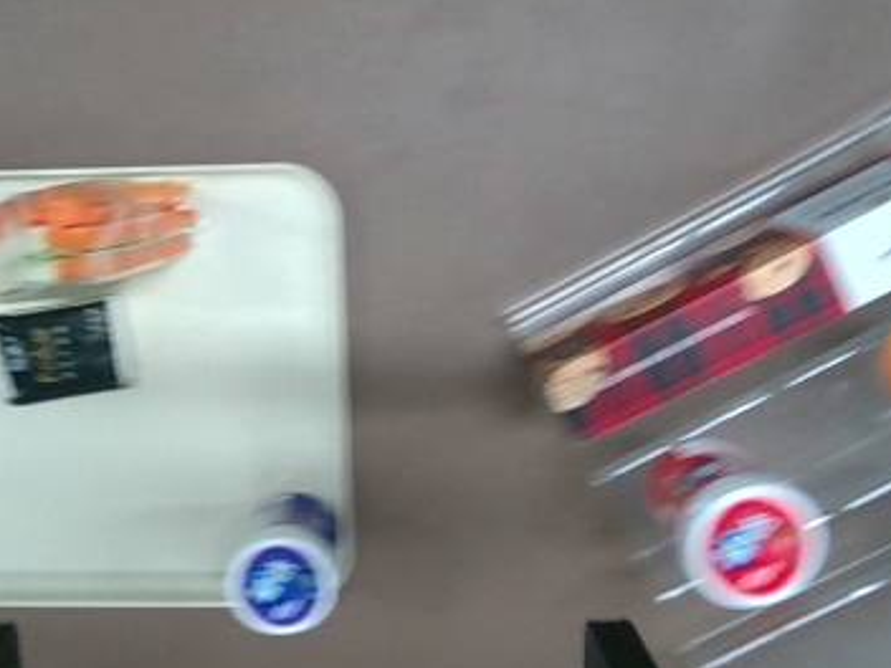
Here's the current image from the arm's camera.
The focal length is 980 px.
Input: How far are the fingers' ends from the tray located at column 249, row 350 (centimetres)? Number only.
Output: 43.4
